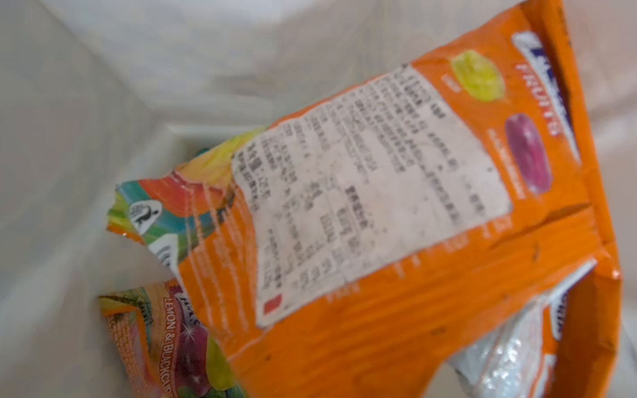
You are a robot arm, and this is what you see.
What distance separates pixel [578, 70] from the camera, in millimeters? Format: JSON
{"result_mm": 69}
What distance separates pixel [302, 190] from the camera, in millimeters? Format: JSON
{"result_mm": 72}
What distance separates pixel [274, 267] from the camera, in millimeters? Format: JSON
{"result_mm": 70}
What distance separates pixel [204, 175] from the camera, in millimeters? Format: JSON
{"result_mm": 92}
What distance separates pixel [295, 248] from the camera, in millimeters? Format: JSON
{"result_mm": 69}
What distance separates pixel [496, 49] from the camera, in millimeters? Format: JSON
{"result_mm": 69}
